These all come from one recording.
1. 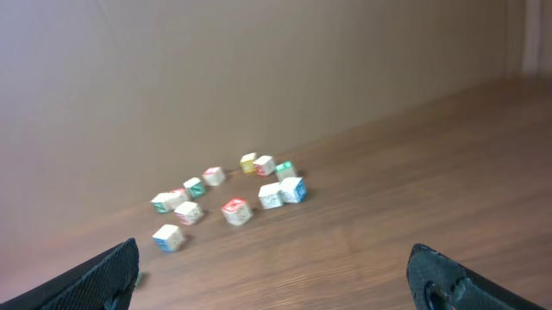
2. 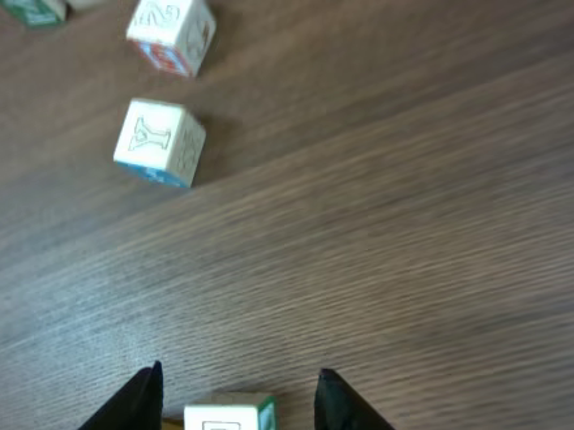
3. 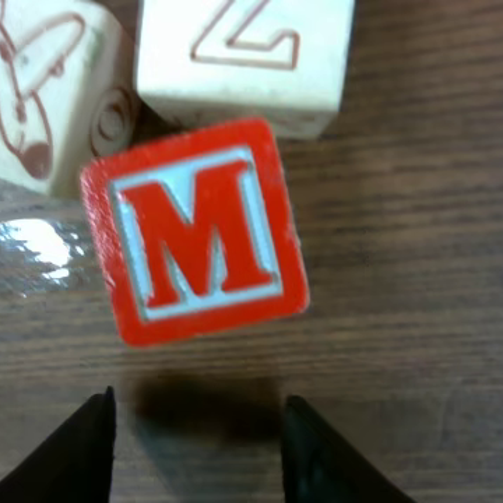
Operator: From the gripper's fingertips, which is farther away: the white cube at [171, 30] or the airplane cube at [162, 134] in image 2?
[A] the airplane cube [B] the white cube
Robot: [B]
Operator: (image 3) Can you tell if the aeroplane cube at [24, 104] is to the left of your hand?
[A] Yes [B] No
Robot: [A]
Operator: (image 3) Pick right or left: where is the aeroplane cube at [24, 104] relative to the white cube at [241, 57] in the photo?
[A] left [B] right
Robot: [A]
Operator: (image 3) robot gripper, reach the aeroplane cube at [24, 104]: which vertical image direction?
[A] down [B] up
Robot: [B]
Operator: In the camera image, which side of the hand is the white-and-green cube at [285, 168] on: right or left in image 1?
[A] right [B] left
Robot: [A]
